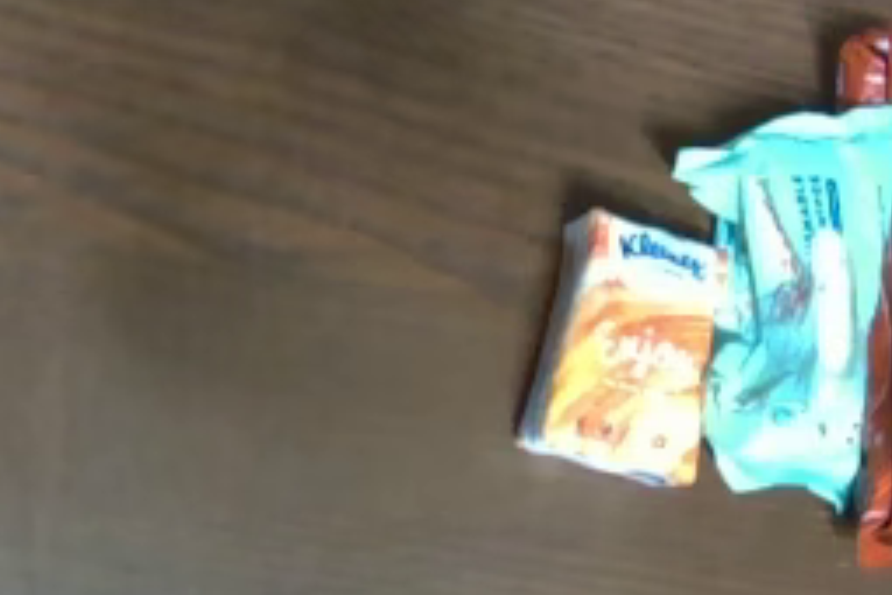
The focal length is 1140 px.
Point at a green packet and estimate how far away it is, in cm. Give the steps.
Location: (795, 187)
Opposite edges: (742, 491), (795, 117)
Apparent size = √((795 - 742)² + (491 - 117)²) = 378 px
Physical size ≈ 11.5 cm
Depth = focal length × physical size / apparent size = 1140 × 11.5 / 378 = 34.7 cm
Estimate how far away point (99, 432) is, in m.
0.34
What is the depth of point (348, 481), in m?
0.35
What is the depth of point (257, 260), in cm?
35.3
